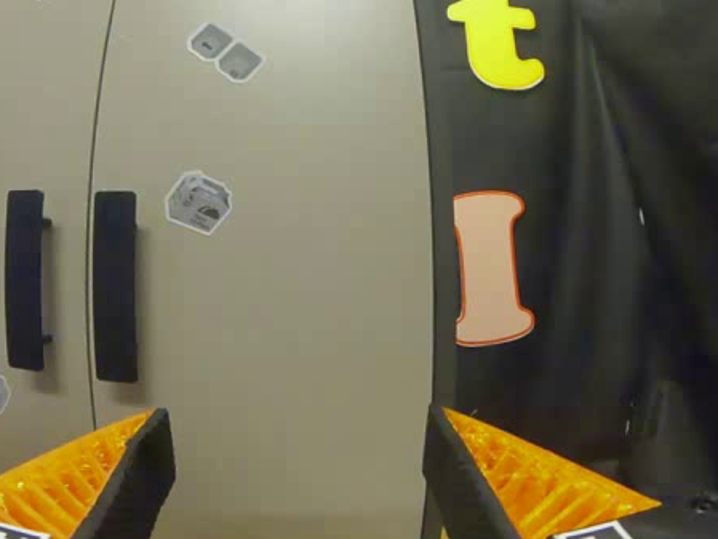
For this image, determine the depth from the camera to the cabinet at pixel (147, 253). About 34.4 cm from the camera.
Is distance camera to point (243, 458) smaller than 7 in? No
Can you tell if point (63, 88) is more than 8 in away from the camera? Yes
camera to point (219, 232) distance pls Its depth is about 34.8 cm.
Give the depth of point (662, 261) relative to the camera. I'd estimate 73.0 cm.
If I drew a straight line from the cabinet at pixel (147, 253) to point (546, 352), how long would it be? About 83.4 cm apart.
